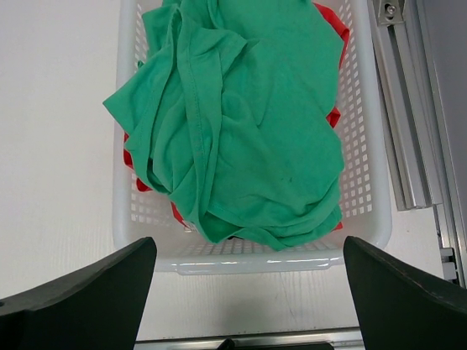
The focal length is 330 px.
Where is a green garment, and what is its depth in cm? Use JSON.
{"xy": [223, 111], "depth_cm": 25.5}
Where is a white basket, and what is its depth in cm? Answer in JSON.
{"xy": [141, 214], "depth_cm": 33.6}
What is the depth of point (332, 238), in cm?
34.3
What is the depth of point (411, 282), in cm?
9.0
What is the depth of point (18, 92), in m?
0.444
